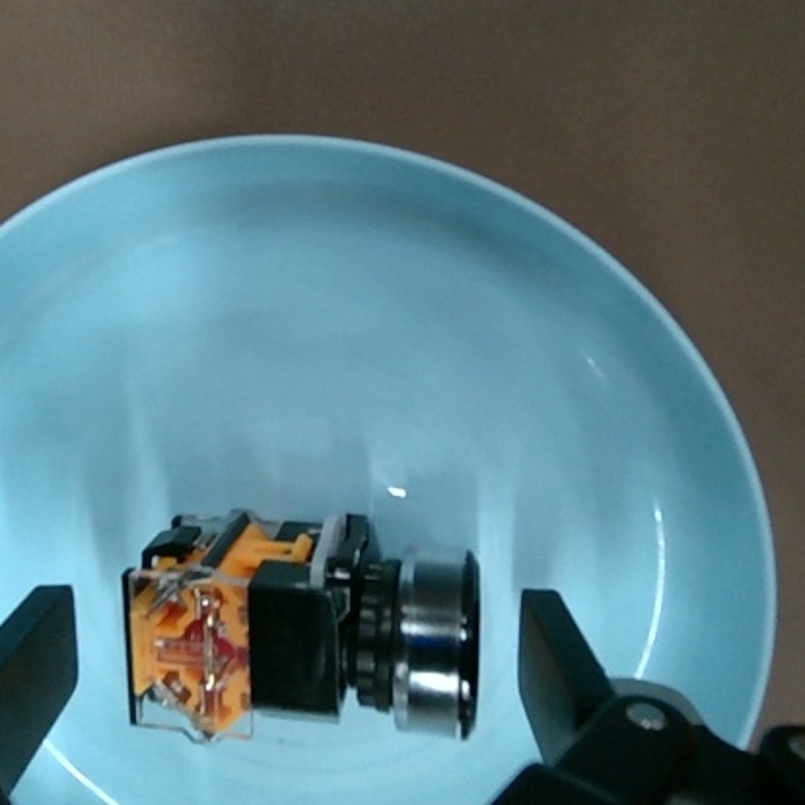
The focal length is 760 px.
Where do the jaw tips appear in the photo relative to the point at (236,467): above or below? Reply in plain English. In the photo, the jaw tips are below the point at (236,467).
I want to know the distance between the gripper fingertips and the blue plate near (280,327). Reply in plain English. My estimate: 6.7 cm.
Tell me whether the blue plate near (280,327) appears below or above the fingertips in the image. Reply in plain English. In the image, the blue plate near (280,327) is above the fingertips.
